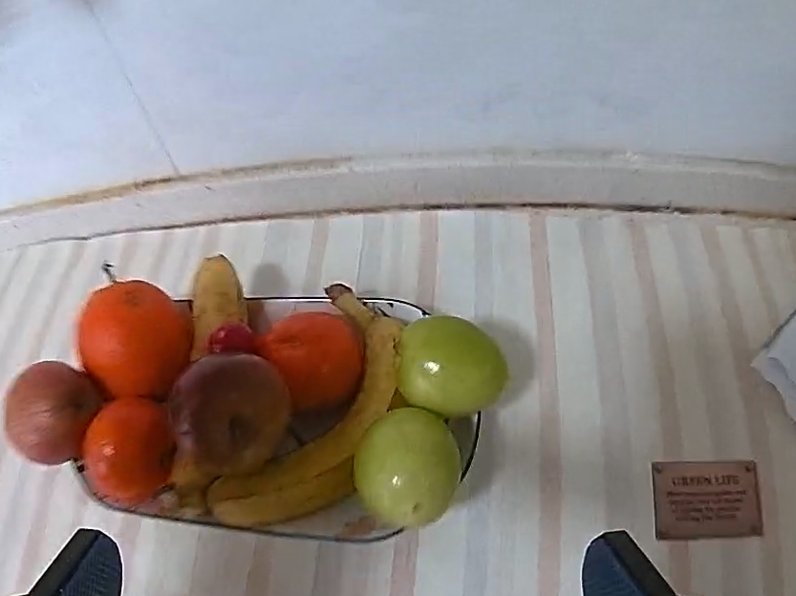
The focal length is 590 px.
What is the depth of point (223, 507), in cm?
31.0
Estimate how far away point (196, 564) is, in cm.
34.4
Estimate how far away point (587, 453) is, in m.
0.333
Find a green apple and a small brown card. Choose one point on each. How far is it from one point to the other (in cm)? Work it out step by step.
Green apple: at (409, 457), depth ≈ 28.0 cm
Small brown card: at (700, 500), depth ≈ 30.3 cm
Gap in the image plane ≈ 18.5 cm
Depth gap = 30.3 - 28.0 = 2.3 cm
Straight-line distance = sqrt(gap in the image plane^2 + depth gap^2) = sqrt(18.5^2 + 2.3^2) = 18.6 cm
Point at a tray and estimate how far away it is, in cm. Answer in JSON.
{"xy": [345, 521], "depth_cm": 32.4}
